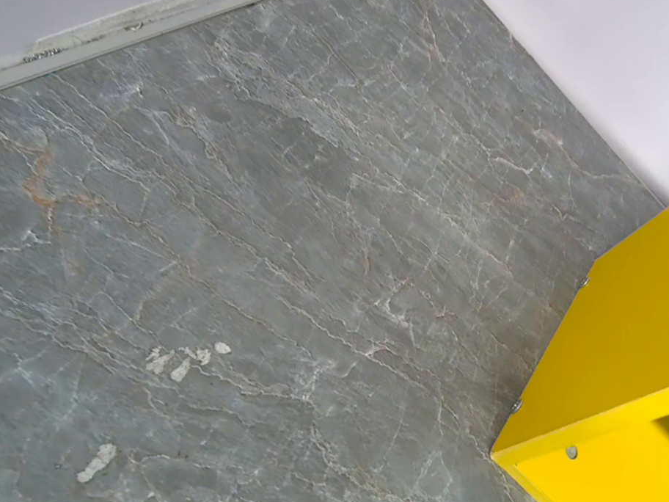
- Depth to pixel [642, 405], please. Reply in plain English.
- The camera is 18.0 cm from pixel [642, 405].
- Which is the more faraway one, pixel [268, 284] or pixel [116, 494]? Reply in plain English.
- The more distant is pixel [268, 284].
- For this image, determine the depth of pixel [368, 211]. Reply in plain English.
- About 34.2 cm from the camera.
- How far back from the lens is pixel [100, 165]? Reply in plain English.
- 30.6 cm.
- I need the actual distance from pixel [241, 268] to pixel [642, 405], not the on-screen one. Reply in plain English.
- Looks like 21.8 cm.
